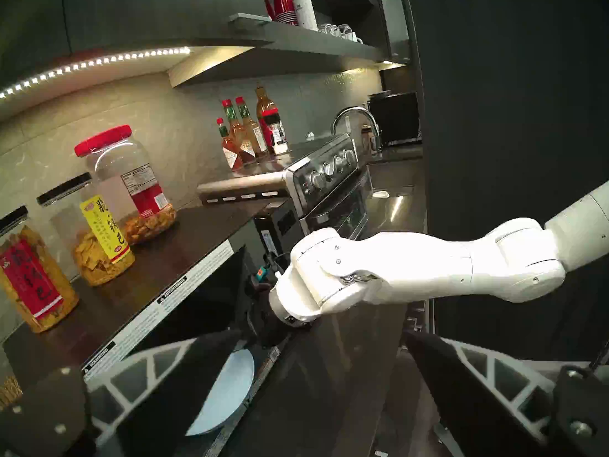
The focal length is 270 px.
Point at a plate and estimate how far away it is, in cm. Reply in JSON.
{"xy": [233, 384], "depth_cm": 44.3}
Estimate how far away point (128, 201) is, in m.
0.485
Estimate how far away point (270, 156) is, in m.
0.748
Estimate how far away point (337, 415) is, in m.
0.453
